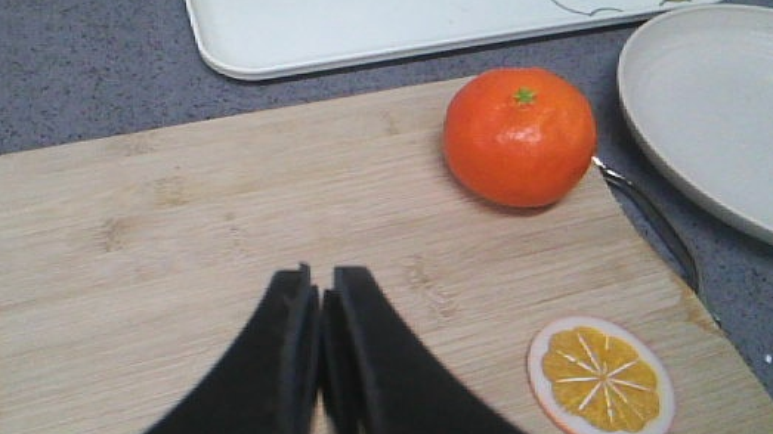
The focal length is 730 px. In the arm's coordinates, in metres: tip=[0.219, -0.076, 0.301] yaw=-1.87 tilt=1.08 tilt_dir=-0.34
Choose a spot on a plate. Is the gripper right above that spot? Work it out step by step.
Plate: pixel (705, 73)
Where the gripper would land: below the image
Offset right in the image ≈ 0.256 m
Offset up in the image ≈ 0.284 m
Image right, in the arm's axes = (cos(yaw), sin(yaw)) = (cos(-1.87), sin(-1.87)) = (-0.295, -0.956)
Image up, in the arm's axes = (-sin(yaw), cos(yaw)) = (0.956, -0.295)
Move = offset right × image right + offset up × image up = 0.256 × (-0.295, -0.956) + 0.284 × (0.956, -0.295) = (0.196, -0.329) m
Target = tip + move = (0.219, -0.076) + (0.196, -0.329) = (0.415, -0.405) m
Distance to move = √(0.196² + (-0.329)²) = 0.383 m
Lined up (within 0.02 m)? 0.383 ≥ 0.02, so no
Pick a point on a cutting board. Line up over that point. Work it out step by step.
Cutting board: pixel (98, 269)
Where the gripper would land: below the image
Offset right in the image ≈ -0.076 m
Offset up in the image ≈ 0.118 m
Image right, in the arm's axes = (cos(yaw), sin(yaw)) = (cos(-1.87), sin(-1.87)) = (-0.295, -0.956)
Image up, in the arm's axes = (-sin(yaw), cos(yaw)) = (0.956, -0.295)
Move = offset right × image right + offset up × image up = -0.076 × (-0.295, -0.956) + 0.118 × (0.956, -0.295) = (0.135, 0.038) m
Target = tip + move = (0.219, -0.076) + (0.135, 0.038) = (0.354, -0.038) m
Distance to move = √(0.135² + 0.038²) = 0.140 m
Lined up before moving (within 0.02 m)? 0.140 ≥ 0.02, so no
